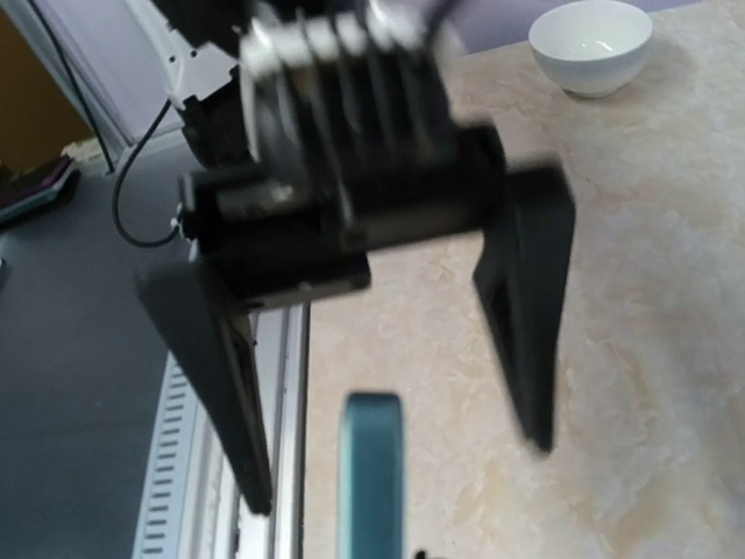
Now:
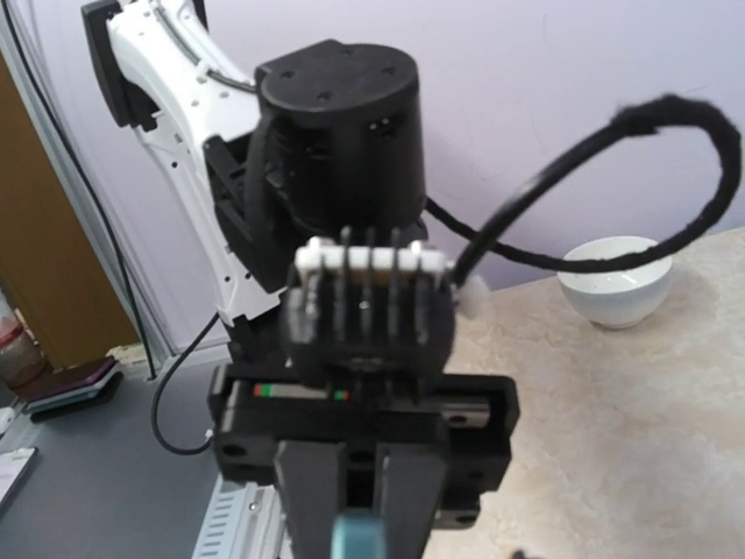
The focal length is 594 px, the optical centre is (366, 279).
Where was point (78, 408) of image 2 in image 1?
[39, 213]
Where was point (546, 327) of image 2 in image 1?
[516, 95]
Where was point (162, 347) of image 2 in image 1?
[117, 138]
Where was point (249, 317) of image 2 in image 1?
[200, 97]
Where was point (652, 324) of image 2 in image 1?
[627, 94]
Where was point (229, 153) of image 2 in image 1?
out of view
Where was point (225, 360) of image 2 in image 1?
[181, 146]
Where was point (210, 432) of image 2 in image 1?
[174, 221]
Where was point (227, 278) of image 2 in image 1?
[172, 58]
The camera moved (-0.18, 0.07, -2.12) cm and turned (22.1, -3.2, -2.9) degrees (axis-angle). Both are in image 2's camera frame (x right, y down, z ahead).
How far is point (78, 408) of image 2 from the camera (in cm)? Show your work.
In image 1: (39, 213)
Lens distortion: too large to triangulate
Estimated depth ~ 78.3 cm
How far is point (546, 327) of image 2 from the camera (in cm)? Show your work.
In image 1: (516, 95)
Lens distortion: too large to triangulate
Estimated depth ~ 63.9 cm
